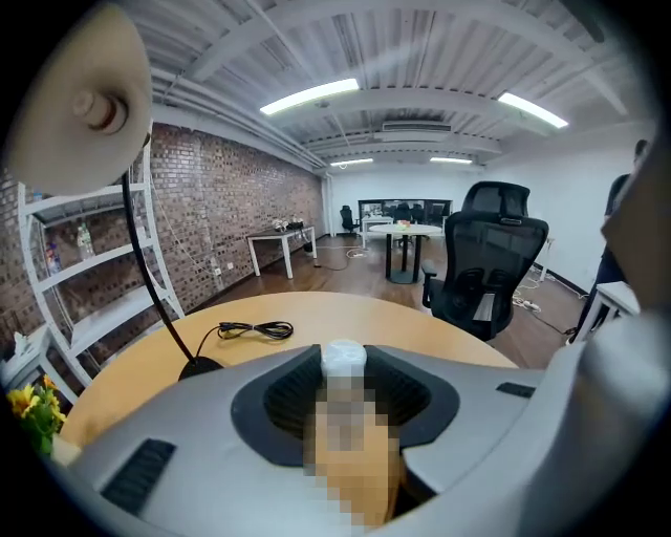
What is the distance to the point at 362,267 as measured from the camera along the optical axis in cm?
283.3

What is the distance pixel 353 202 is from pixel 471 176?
161.41 inches

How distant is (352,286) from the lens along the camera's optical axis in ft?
7.189

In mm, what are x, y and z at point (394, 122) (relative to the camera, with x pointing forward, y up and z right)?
(2421, 2804, 1116)

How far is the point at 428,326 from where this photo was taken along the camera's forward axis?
0.341 metres

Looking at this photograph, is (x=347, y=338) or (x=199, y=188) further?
(x=199, y=188)

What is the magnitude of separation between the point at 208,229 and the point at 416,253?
9.445ft

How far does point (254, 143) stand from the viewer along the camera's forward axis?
232.8cm

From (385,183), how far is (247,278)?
4.805 m

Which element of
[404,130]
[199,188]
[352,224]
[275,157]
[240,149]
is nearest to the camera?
[199,188]

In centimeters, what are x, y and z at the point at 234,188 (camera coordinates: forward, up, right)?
(214.7, 121.2, -168.1)

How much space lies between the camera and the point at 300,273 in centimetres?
273.9

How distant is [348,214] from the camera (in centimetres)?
527.5

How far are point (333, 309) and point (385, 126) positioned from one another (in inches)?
147.07

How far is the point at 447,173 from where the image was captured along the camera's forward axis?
409.6 centimetres

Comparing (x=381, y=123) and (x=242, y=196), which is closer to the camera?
(x=242, y=196)

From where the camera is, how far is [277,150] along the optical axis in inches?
117.05
